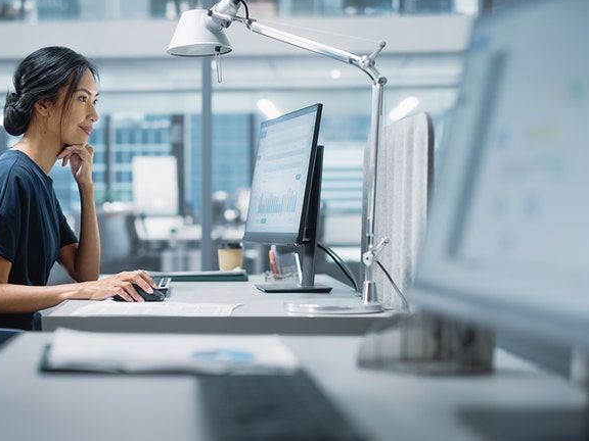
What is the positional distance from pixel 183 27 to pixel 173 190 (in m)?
1.78

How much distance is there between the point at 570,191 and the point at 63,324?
1.10 metres

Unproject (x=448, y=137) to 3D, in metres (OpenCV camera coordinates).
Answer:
(0.19, -0.11, 0.96)

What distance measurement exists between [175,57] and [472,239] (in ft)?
11.5

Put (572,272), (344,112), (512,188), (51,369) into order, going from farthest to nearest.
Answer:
(344,112) → (51,369) → (512,188) → (572,272)

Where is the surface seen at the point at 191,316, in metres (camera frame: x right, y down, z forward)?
(-0.21, 0.20, 1.51)

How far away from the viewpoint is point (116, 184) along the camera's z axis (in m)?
4.05

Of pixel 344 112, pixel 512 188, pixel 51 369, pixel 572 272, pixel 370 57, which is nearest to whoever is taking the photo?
pixel 572 272

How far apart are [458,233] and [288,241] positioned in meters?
1.14

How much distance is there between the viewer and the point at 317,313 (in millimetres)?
1597

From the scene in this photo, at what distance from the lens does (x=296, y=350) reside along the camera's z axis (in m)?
1.17

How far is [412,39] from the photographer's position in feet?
13.5

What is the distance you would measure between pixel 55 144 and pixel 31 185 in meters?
0.29

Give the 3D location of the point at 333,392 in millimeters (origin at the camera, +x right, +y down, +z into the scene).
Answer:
(47, 206, 890)

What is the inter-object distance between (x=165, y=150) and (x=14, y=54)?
1.04m

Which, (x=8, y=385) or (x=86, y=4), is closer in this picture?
(x=8, y=385)

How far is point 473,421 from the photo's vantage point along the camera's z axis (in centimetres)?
76

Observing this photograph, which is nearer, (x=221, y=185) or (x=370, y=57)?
(x=370, y=57)

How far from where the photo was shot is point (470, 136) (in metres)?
0.89

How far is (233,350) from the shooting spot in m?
1.04

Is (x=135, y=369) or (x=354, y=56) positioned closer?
(x=135, y=369)

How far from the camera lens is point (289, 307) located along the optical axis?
65.3 inches

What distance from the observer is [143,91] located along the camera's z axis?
13.4 feet
